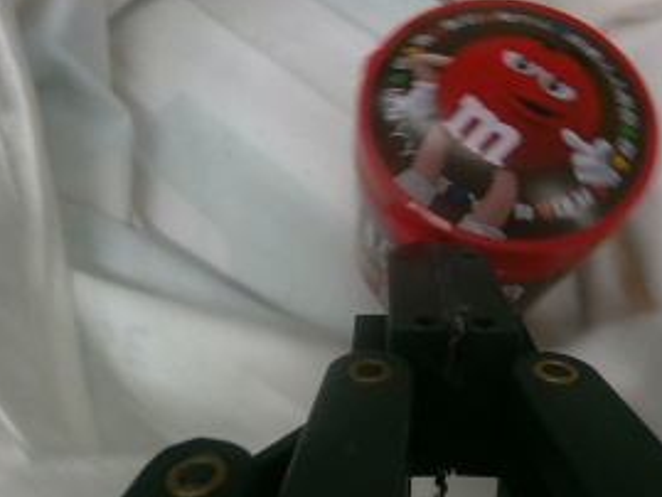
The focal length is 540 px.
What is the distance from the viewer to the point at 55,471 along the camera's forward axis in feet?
0.51

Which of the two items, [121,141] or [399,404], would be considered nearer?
[399,404]

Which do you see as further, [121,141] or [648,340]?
[121,141]

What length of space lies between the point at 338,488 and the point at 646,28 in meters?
0.15

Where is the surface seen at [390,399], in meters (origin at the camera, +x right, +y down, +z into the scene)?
(0.008, 0.019, 0.067)

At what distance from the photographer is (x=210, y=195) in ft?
0.62

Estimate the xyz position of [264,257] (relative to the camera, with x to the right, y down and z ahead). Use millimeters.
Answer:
(-21, 3, 180)

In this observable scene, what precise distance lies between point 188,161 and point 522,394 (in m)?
0.16

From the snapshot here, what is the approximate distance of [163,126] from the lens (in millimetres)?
201

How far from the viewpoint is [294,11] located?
0.22 metres

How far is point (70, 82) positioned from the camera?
0.556ft

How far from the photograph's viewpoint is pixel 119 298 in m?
0.14

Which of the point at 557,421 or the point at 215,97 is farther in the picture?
the point at 215,97

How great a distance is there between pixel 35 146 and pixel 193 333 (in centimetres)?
6.0

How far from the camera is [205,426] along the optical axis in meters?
0.15

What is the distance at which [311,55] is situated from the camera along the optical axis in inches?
8.32

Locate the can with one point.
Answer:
(510,116)

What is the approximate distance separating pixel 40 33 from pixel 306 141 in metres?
0.09
